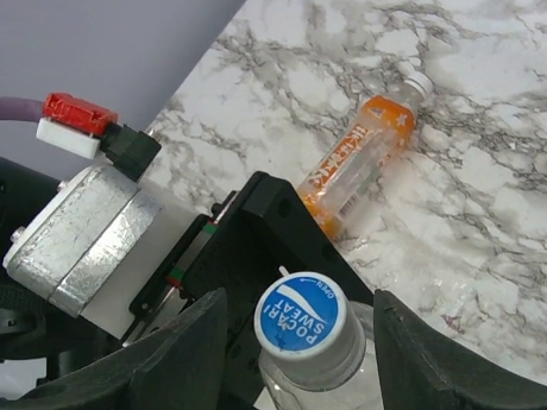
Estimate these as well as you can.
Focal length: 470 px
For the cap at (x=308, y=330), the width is 27 millimeters.
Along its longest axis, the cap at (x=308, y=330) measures 39 millimeters.
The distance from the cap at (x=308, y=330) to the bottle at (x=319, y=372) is 16 millimeters.
